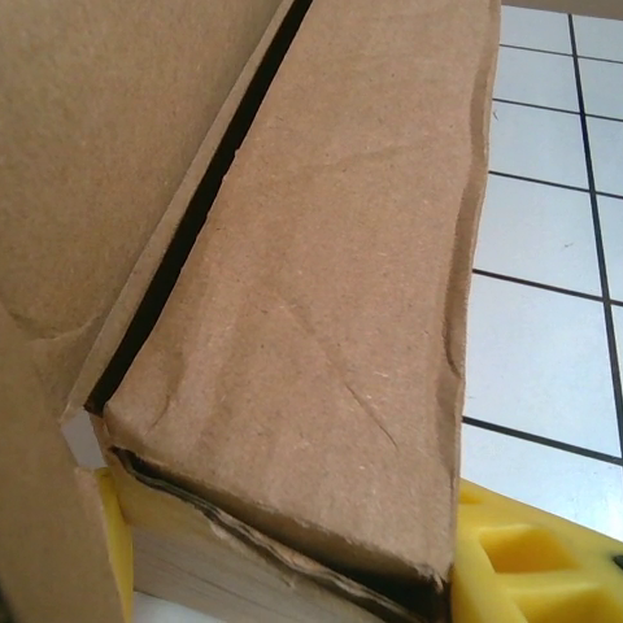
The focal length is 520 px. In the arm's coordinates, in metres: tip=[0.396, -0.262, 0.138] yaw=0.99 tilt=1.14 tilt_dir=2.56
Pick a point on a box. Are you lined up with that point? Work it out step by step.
Box: pixel (336, 326)
Spot straight below the gripper: (263, 501)
Offset right in the picture ≈ 0.011 m
Offset up in the picture ≈ 0.017 m
Picture right, in the arm's axes = (cos(yaw), sin(yaw)) = (cos(0.99), sin(0.99)) = (0.549, 0.836)
Picture up, in the arm's axes = (-sin(yaw), cos(yaw)) = (-0.836, 0.549)
Move = offset right × picture right + offset up × picture up = 0.011 × (0.549, 0.836) + 0.017 × (-0.836, 0.549) = (-0.008, 0.019) m
Goal = tip + move = (0.396, -0.262) + (-0.008, 0.019) = (0.388, -0.243) m
Distance to move = √((-0.008)² + 0.019²) = 0.021 m
Lined up (within 0.02 m)? 0.021 ≥ 0.02, so no
